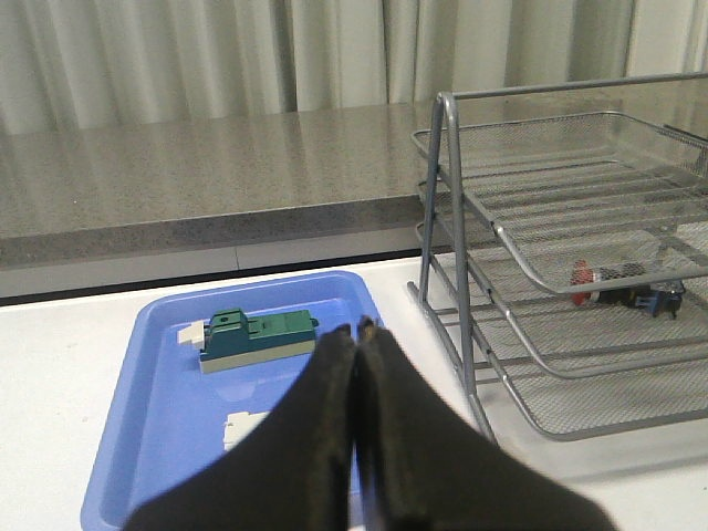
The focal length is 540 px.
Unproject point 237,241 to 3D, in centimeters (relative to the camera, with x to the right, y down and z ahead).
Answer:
(-15.8, 0.1, 72.9)

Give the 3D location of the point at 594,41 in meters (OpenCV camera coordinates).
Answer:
(0.570, -0.474, 1.300)

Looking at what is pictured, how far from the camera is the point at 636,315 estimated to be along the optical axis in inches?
22.58

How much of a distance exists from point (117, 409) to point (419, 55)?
1011mm

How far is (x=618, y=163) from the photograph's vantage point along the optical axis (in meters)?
0.63

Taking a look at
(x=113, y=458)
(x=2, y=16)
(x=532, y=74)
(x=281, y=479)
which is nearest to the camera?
(x=281, y=479)

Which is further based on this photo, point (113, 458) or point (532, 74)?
point (532, 74)

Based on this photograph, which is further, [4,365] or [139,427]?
[4,365]

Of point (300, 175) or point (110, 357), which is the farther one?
point (300, 175)

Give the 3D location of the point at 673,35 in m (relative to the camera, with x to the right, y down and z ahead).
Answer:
(0.735, -0.473, 1.261)

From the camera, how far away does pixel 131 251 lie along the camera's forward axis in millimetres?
714

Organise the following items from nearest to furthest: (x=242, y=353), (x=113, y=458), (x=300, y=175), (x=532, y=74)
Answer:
(x=113, y=458), (x=242, y=353), (x=300, y=175), (x=532, y=74)

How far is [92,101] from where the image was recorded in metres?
1.19

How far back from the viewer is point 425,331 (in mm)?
610

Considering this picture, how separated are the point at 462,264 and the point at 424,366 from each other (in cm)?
14.6

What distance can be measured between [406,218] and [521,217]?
25.1 cm

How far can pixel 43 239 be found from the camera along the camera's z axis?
688 mm

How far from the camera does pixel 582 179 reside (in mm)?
579

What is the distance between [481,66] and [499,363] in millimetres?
1007

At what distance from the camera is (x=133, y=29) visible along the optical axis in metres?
1.12

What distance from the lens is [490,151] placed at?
2.150 feet

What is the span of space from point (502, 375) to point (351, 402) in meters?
0.36

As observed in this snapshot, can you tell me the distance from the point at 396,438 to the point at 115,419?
46.7 cm
